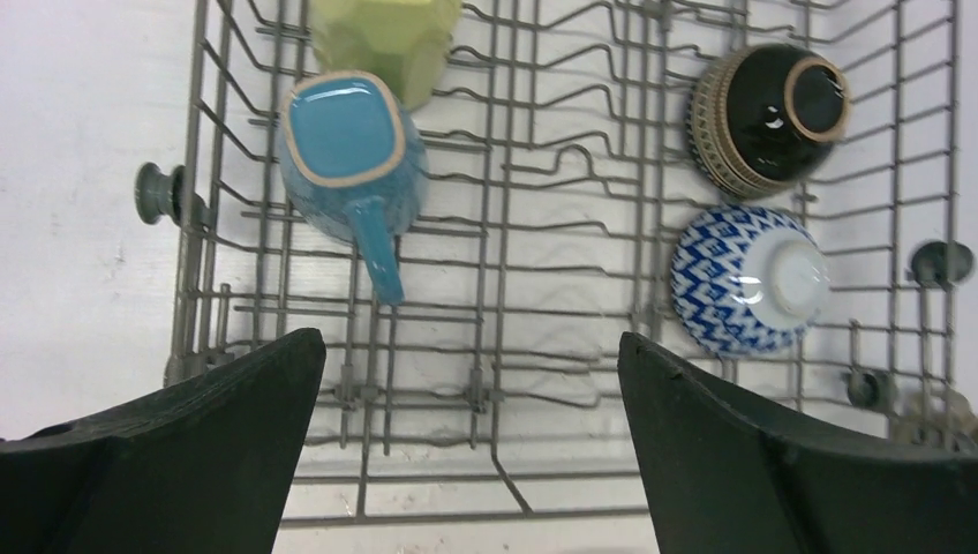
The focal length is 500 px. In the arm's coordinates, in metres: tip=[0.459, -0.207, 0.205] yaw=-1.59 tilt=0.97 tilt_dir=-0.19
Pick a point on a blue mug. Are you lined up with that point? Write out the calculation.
Blue mug: at (351, 149)
Spot straight below the gripper: (412, 327)
Error right in the image ≈ -0.038 m
Error up in the image ≈ 0.079 m
Image right, in the arm's axes = (cos(yaw), sin(yaw)) = (cos(-1.59), sin(-1.59)) = (-0.019, -1.000)
Image up, in the arm's axes = (-sin(yaw), cos(yaw)) = (1.000, -0.019)
Move = error right × image right + error up × image up = -0.038 × (-0.019, -1.000) + 0.079 × (1.000, -0.019) = (0.080, 0.036) m
New position = tip + move = (0.459, -0.207) + (0.080, 0.036) = (0.539, -0.171) m
Distance to move = √(0.080² + 0.036²) = 0.088 m
Lined up (within 0.02 m)? 0.088 ≥ 0.02, so no
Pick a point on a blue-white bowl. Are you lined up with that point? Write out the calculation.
Blue-white bowl: at (749, 260)
Spot straight below the gripper: (412, 327)
Error right in the image ≈ 0.210 m
Error up in the image ≈ 0.044 m
Image right, in the arm's axes = (cos(yaw), sin(yaw)) = (cos(-1.59), sin(-1.59)) = (-0.019, -1.000)
Image up, in the arm's axes = (-sin(yaw), cos(yaw)) = (1.000, -0.019)
Move = error right × image right + error up × image up = 0.210 × (-0.019, -1.000) + 0.044 × (1.000, -0.019) = (0.040, -0.211) m
New position = tip + move = (0.459, -0.207) + (0.040, -0.211) = (0.499, -0.418) m
Distance to move = √(0.040² + (-0.211)²) = 0.215 m
Lined up (within 0.02 m)? 0.215 ≥ 0.02, so no
